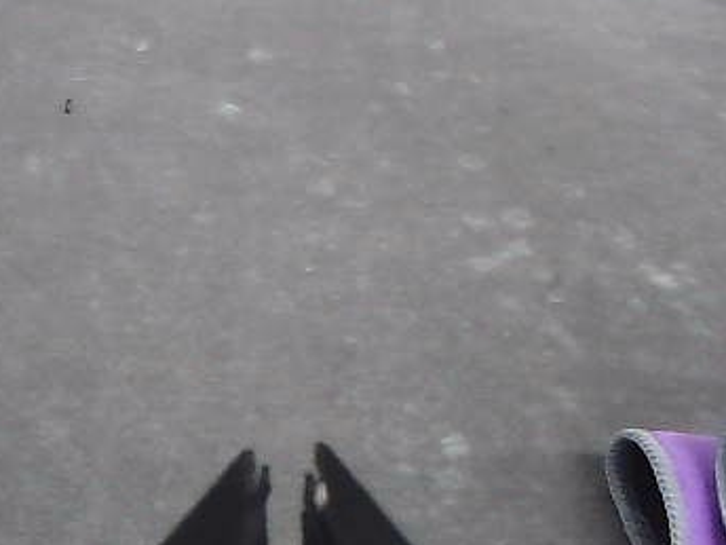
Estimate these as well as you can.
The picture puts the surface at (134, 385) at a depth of 301 millimetres.
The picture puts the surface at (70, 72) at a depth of 486 millimetres.
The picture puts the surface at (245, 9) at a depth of 605 millimetres.
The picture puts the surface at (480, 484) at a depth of 292 millimetres.
